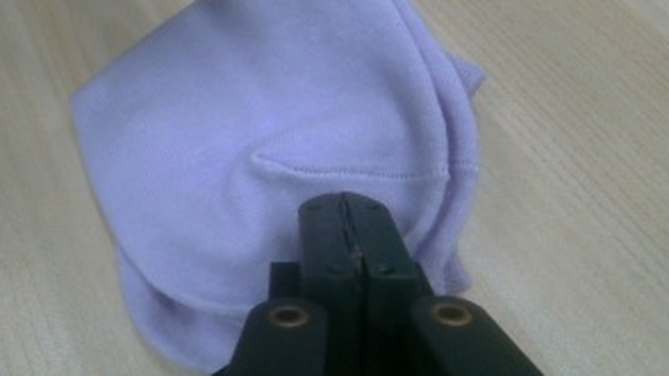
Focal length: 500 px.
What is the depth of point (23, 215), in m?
0.134
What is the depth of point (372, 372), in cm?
7.1
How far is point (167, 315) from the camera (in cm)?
11.6
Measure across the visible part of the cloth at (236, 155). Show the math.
True span ~ 10.7 cm
Opposite edges: (98, 200), (482, 77)
Span in the image = sqrt((482 - 98)**2 + (200 - 77)**2) = 403 px
